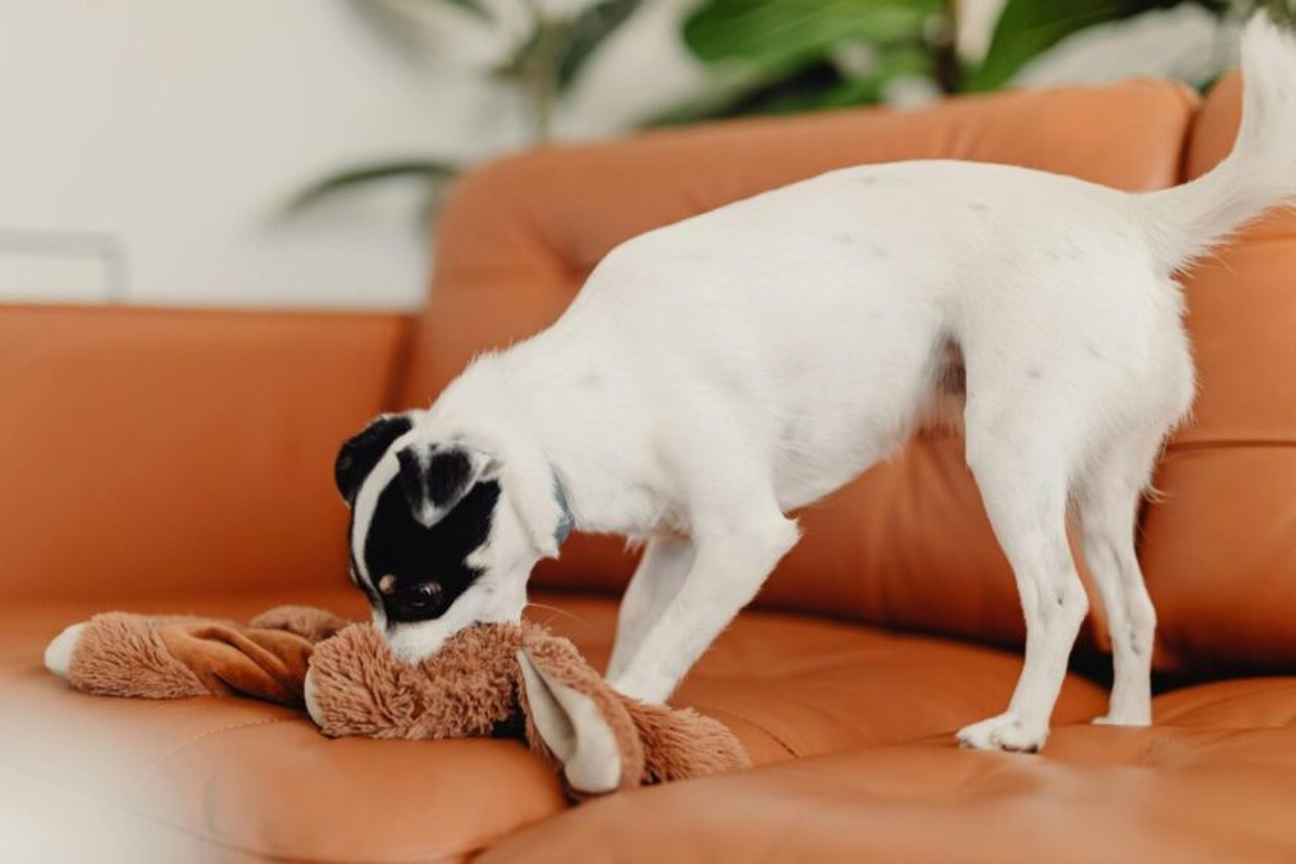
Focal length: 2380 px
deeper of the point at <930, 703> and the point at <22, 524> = the point at <22, 524>
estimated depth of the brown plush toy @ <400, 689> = 1.27 meters
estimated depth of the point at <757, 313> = 1.43 meters
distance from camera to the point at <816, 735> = 1.36 meters
